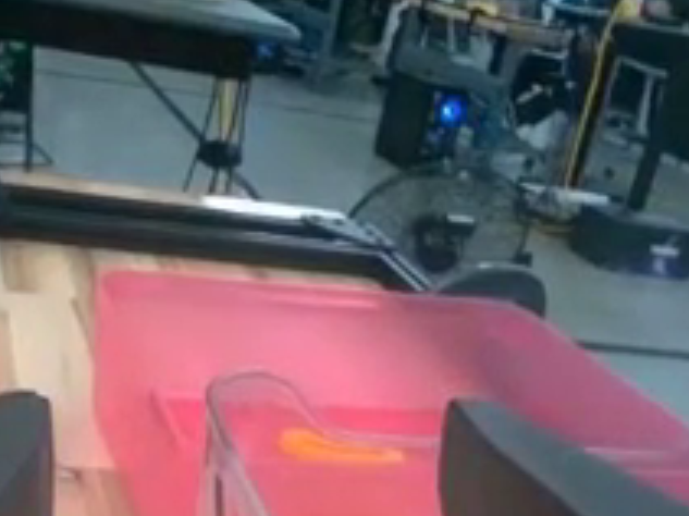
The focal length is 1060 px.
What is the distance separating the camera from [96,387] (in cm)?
52.2

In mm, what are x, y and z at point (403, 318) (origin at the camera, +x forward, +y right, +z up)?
(601, 29, -33)

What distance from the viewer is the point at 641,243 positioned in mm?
4561

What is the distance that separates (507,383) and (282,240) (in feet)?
0.87

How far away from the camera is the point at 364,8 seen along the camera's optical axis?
5421 mm

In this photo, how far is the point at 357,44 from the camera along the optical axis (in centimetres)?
546.5

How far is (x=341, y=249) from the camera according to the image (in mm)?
834

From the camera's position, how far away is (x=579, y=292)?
13.358ft

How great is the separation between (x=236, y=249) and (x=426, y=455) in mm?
411

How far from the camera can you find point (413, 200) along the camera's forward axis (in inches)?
123.35

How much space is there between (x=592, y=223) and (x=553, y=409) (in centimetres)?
412.1

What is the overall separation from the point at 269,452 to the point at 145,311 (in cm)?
17.6

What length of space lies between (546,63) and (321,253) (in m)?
4.45

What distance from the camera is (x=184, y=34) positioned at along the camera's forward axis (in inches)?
41.99

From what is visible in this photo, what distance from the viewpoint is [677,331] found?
3.87m

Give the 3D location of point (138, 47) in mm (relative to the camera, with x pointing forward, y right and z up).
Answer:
(1058, -211, 214)

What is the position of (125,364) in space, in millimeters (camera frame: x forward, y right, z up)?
(478, -102, -49)
